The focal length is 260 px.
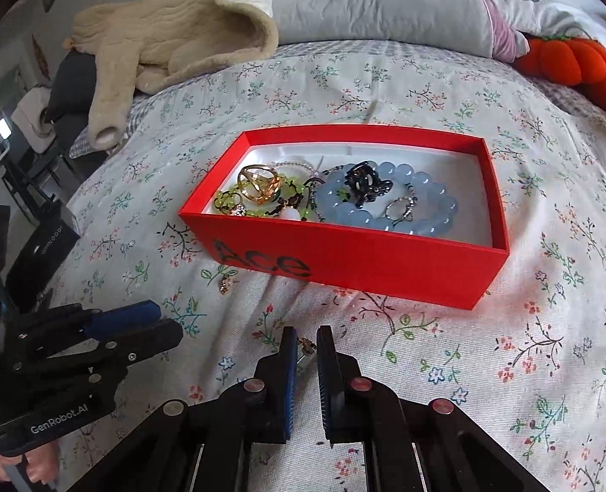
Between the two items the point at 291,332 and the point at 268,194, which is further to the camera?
the point at 268,194

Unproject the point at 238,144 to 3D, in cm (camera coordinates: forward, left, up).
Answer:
(19.1, 5.0, 8.0)

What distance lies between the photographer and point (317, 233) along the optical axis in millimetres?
118

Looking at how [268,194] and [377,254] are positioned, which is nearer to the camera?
[377,254]

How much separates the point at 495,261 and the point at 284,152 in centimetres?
15.9

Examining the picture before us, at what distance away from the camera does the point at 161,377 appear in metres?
0.141

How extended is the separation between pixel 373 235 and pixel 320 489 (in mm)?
120

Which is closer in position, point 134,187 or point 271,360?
point 271,360

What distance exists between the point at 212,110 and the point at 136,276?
0.367 meters

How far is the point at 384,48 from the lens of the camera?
416 mm

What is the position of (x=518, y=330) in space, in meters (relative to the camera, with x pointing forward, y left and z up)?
(0.107, -0.123, -0.045)

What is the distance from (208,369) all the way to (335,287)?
0.094 meters

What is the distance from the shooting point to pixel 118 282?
0.199 m

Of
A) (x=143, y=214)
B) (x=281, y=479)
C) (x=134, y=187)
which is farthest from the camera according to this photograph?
(x=134, y=187)

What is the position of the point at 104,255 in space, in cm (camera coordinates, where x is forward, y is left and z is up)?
(22.2, 21.0, -0.5)

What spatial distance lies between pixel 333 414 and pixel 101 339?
15.7cm

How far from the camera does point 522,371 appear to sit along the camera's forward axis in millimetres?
95

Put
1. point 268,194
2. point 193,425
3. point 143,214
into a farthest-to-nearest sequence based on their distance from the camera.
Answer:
1. point 143,214
2. point 268,194
3. point 193,425

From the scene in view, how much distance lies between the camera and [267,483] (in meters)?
0.087

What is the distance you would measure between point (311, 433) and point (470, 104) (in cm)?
40.3

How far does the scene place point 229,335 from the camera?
15.4cm

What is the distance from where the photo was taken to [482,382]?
100 millimetres

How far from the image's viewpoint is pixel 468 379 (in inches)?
4.08
